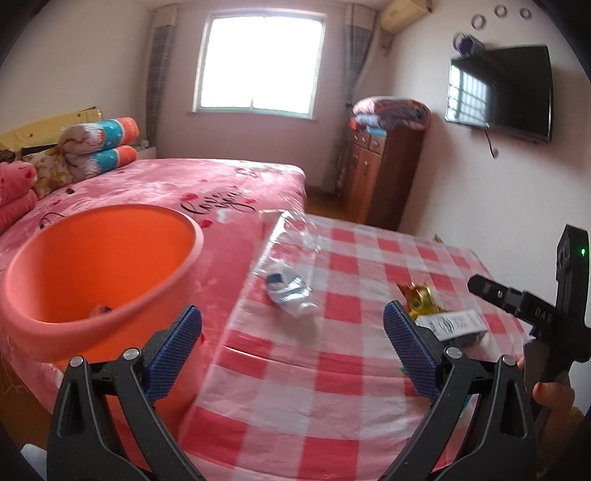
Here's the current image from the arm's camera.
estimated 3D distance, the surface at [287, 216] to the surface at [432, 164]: 123 centimeters
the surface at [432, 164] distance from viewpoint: 122 centimeters
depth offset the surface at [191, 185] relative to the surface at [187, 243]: 78 centimeters
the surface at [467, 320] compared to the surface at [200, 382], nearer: the surface at [200, 382]
